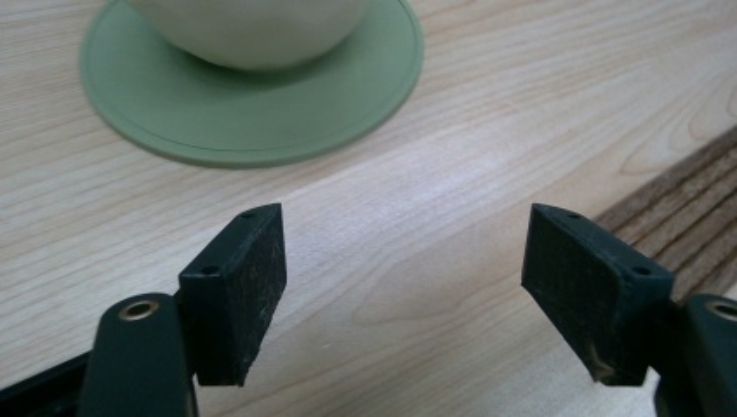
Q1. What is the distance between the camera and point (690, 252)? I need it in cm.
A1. about 14.0 cm

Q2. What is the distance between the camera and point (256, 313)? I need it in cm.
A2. about 7.9 cm

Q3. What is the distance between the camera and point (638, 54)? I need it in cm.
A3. about 19.9 cm

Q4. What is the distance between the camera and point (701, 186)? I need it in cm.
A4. about 15.6 cm

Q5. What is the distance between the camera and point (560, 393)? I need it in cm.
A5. about 11.4 cm

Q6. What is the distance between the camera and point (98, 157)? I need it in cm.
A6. about 14.6 cm

